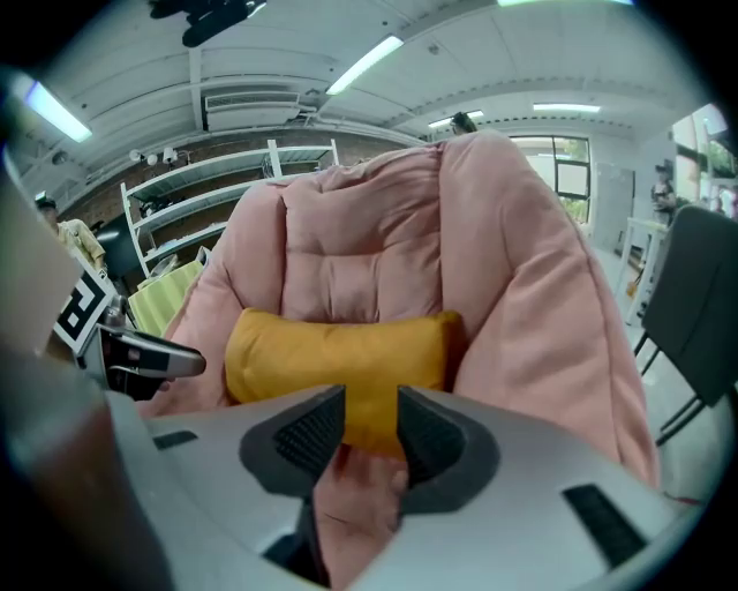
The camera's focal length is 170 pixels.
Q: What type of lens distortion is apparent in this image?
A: Wide-angle fisheye distortion
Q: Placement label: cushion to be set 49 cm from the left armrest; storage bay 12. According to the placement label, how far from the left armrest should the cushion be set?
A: The cushion should be set 49 cm from the left armrest.
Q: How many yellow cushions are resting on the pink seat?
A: One yellow cushion
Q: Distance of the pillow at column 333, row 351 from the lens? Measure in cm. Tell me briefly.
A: About 19.3 centimetres from the camera.
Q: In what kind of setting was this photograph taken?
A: The photograph was taken indoors, in a room with a white ceiling, shelving and windows.
